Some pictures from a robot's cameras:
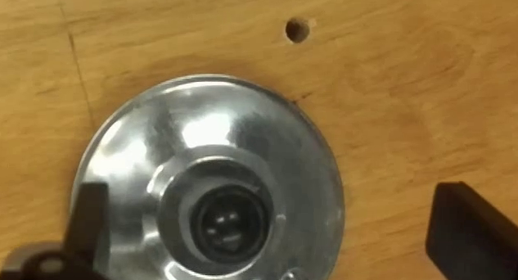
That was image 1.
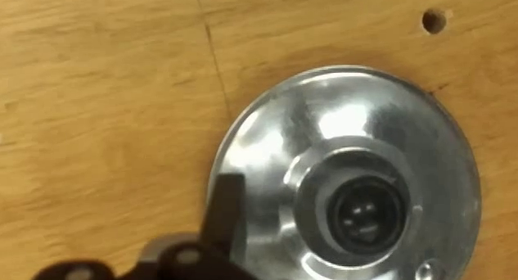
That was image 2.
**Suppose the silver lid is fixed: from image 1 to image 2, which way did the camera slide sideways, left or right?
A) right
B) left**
B

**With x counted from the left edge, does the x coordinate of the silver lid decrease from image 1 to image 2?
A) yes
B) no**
B

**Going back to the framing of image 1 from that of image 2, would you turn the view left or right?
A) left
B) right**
B

